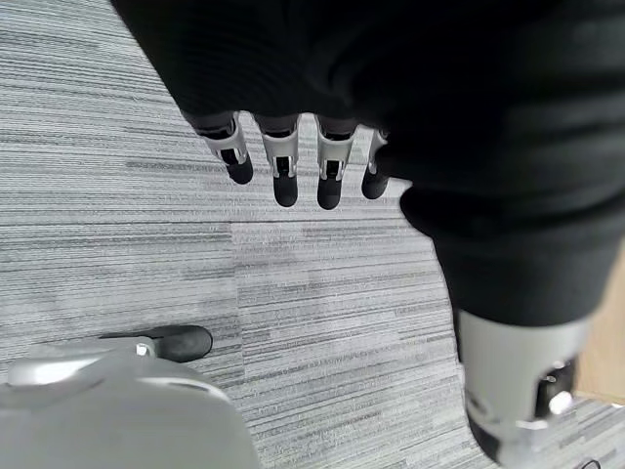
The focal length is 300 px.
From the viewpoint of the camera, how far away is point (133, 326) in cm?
49.8

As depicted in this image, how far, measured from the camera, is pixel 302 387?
581 mm

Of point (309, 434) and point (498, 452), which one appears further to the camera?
point (309, 434)

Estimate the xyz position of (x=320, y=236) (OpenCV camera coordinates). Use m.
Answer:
(0.004, -0.035, 0.625)

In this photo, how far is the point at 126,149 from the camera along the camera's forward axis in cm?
52.5

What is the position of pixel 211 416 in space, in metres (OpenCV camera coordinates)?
(-0.059, 0.089, 0.167)

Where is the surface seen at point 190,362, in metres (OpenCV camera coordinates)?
(-0.218, 0.186, 0.522)

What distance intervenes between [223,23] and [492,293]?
8.4 cm

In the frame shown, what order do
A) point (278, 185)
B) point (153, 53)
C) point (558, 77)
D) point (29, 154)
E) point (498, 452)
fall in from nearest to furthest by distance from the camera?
1. point (558, 77)
2. point (153, 53)
3. point (498, 452)
4. point (278, 185)
5. point (29, 154)

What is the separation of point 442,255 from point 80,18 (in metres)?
0.75

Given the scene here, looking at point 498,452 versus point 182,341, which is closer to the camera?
point 498,452

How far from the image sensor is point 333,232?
2.092ft

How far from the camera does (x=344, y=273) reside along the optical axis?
2.092ft

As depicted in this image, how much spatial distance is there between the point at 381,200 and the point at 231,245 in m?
0.34

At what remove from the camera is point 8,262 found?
45.2 centimetres

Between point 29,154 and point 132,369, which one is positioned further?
point 29,154

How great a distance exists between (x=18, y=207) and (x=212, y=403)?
1.703 feet

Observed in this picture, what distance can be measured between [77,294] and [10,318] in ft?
0.29

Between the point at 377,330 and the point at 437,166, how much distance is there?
0.62m

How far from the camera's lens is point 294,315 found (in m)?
0.59

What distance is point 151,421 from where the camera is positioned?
0.15 metres

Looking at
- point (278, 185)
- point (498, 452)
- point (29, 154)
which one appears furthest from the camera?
point (29, 154)

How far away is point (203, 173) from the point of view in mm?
567
